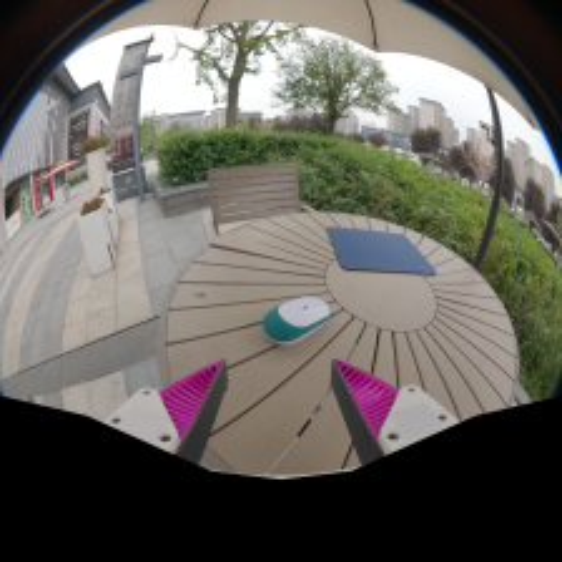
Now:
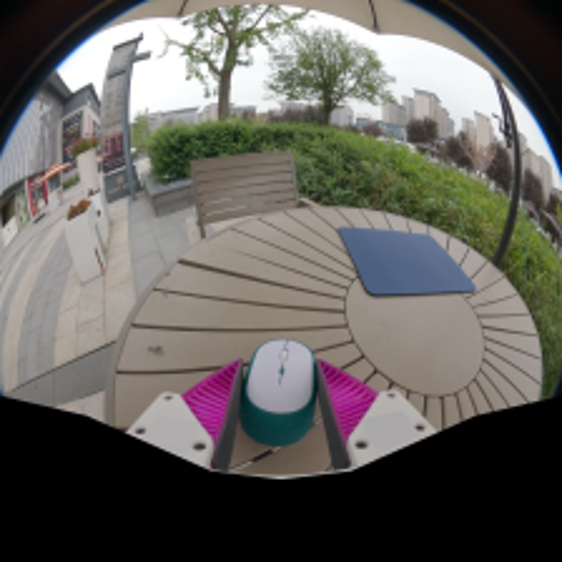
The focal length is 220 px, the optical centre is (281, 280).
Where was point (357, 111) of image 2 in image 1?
[362, 119]
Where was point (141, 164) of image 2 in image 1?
[148, 166]
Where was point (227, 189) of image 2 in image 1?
[238, 195]
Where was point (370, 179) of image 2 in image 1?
[367, 189]
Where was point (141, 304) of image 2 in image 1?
[185, 270]
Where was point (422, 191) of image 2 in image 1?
[416, 201]
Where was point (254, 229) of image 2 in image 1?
[264, 226]
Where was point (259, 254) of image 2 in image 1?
[269, 242]
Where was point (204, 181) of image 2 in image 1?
[219, 187]
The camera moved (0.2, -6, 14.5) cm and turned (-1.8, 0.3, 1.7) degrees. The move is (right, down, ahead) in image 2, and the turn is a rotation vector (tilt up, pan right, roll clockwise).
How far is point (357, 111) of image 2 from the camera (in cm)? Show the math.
Same point in image 1: (362, 119)
Lens distortion: too large to triangulate
Depth by eye: about 410.5 cm
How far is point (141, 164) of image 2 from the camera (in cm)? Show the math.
Same point in image 1: (148, 166)
Lens distortion: too large to triangulate
Depth by eye: about 340.2 cm
